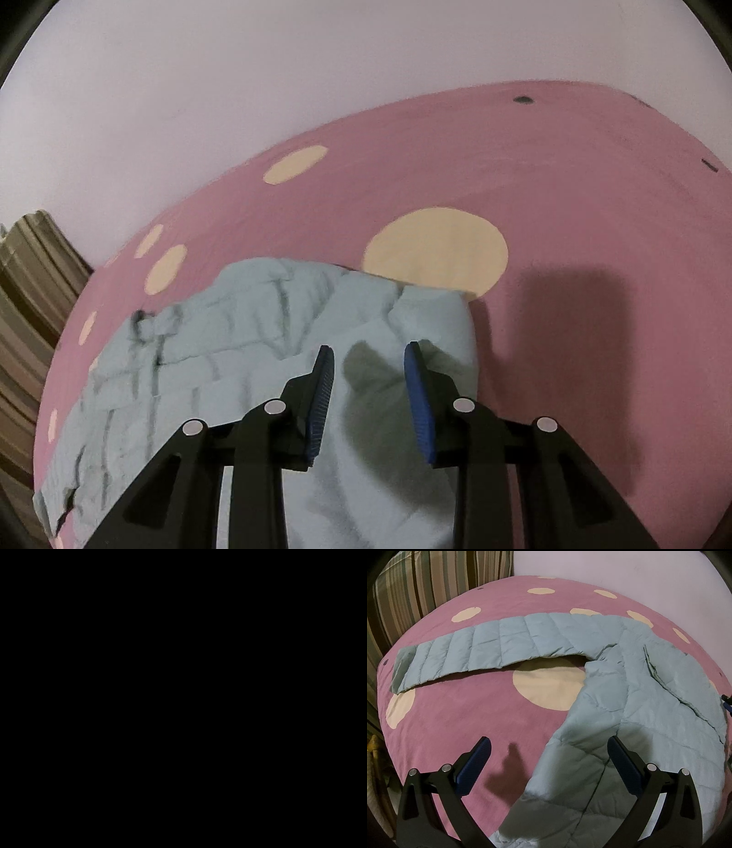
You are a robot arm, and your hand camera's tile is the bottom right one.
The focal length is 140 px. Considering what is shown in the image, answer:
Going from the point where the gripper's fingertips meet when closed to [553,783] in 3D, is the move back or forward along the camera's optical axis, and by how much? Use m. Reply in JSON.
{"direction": "back", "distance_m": 0.026}

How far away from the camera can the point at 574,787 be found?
0.106 metres

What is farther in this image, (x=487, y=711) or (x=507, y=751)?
(x=487, y=711)

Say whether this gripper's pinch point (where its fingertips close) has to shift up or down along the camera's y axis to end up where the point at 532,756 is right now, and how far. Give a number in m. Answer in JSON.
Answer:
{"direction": "down", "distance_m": 0.026}

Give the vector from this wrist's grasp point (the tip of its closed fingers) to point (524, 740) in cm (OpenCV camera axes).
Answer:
(-2.8, 1.0, 2.0)

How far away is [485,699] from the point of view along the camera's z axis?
17.4 cm

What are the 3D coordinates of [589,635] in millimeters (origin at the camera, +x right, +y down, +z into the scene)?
(73, -119, 235)

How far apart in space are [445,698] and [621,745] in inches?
8.93

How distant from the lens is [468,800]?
0.105 m

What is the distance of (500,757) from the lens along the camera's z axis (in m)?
0.137

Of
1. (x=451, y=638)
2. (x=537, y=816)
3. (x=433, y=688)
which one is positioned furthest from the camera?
(x=451, y=638)

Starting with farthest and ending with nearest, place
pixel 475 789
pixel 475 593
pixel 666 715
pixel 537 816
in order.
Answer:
pixel 475 593 > pixel 666 715 > pixel 475 789 > pixel 537 816

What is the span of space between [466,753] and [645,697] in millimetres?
214

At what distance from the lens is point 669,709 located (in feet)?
0.526

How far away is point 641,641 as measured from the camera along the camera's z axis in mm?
262

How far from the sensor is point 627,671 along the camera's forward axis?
0.636 ft

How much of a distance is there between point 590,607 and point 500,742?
431 mm

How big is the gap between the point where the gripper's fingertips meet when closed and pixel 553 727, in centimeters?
3.0

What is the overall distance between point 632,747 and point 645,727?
35 millimetres

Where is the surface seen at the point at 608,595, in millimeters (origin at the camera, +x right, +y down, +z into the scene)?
(266, -472, 466)

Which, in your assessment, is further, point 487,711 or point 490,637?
point 490,637

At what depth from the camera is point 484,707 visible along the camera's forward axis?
0.167 metres

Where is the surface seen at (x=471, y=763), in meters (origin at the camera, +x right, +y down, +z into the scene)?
(-0.049, 0.040, 0.072)

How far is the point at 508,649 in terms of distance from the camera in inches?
8.30

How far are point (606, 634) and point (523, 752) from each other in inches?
10.38

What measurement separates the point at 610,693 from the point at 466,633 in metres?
0.296

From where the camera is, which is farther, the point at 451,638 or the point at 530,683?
the point at 451,638
